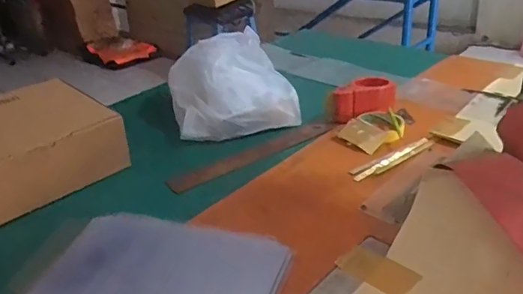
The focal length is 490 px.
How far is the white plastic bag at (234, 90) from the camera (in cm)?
98.7
